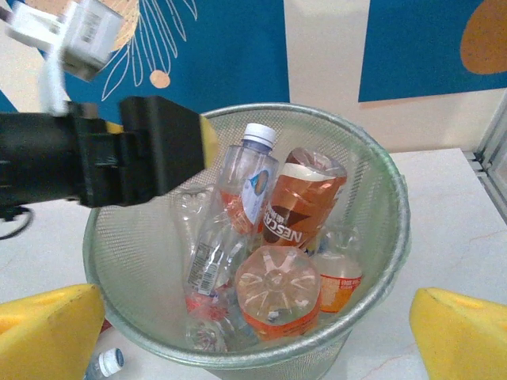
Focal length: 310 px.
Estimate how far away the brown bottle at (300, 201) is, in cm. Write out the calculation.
Actual size ≈ 5.6 cm
Endpoints: (272, 191), (329, 212)
Size in the image = √((329 - 272)² + (212 - 191)²) = 61 px
Depth = focal length × actual size / size in the image = 310 × 5.6 / 61 = 28.5 cm
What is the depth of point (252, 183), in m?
0.31
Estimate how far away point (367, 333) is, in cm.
42.7
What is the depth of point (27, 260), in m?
0.60
